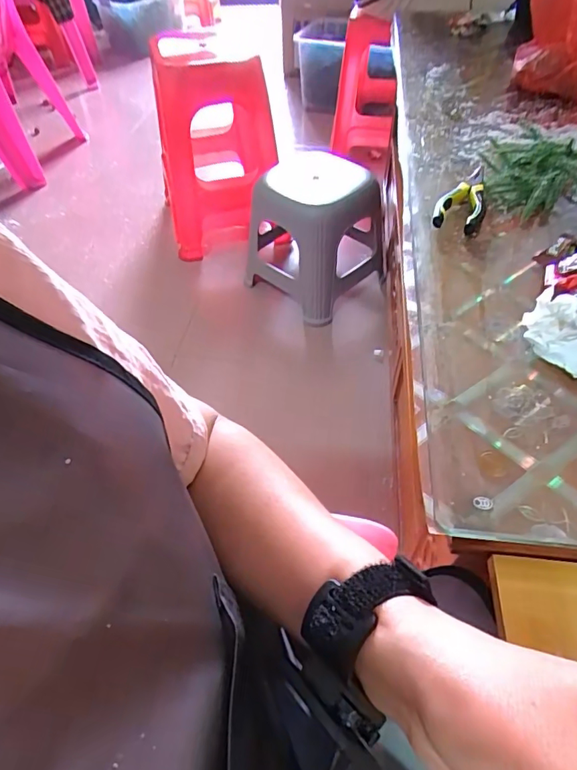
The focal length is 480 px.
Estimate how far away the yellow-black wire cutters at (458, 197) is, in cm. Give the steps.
Edge pixels: (474, 170), (474, 236)
Actual size: about 8.2 cm
Size in the image = 236 - 170 = 66 px
Depth = focal length * actual size / size in the image = 480 * 8.2 / 66 = 59.6 cm
